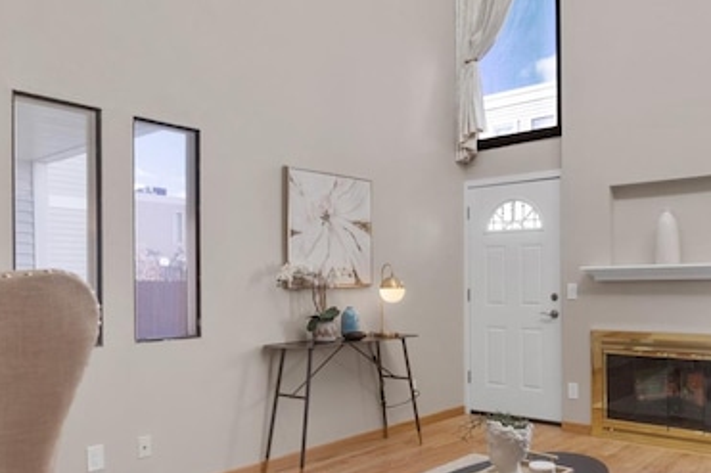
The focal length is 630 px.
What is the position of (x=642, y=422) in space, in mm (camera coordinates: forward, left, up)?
(4331, -2135, -1376)

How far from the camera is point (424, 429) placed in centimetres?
488

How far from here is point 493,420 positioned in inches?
88.0

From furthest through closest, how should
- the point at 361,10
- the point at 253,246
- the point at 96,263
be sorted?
1. the point at 361,10
2. the point at 253,246
3. the point at 96,263

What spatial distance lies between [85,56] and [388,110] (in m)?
2.20

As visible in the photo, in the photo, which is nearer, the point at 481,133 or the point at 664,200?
the point at 664,200

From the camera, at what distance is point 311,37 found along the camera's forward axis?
4485mm

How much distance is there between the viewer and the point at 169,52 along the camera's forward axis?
3772 millimetres

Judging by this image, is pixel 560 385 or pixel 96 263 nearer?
pixel 96 263

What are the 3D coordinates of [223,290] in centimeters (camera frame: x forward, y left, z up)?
(384, 77, -33)

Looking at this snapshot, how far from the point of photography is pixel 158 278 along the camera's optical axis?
143 inches

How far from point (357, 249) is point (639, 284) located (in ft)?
6.90

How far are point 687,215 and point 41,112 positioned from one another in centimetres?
401

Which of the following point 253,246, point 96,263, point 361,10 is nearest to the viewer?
point 96,263

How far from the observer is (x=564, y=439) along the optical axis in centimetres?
449

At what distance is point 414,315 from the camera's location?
4995mm

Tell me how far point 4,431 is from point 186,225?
9.96 feet

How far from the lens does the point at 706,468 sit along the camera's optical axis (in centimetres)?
364

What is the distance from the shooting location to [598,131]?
15.4 feet

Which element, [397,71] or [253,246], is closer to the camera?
[253,246]

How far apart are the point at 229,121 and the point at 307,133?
1.93ft

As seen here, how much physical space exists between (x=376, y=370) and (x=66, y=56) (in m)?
2.76

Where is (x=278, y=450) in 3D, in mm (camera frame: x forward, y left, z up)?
(4005, 484, -1381)
